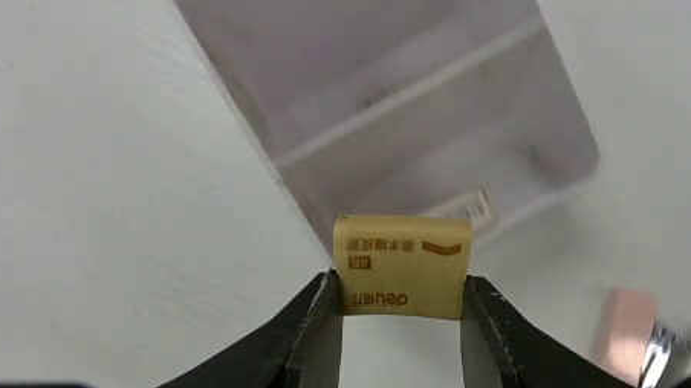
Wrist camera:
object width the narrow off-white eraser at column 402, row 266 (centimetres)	3.0
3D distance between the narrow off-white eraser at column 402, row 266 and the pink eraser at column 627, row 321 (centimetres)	12.8
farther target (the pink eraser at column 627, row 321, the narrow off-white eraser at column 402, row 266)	pink eraser
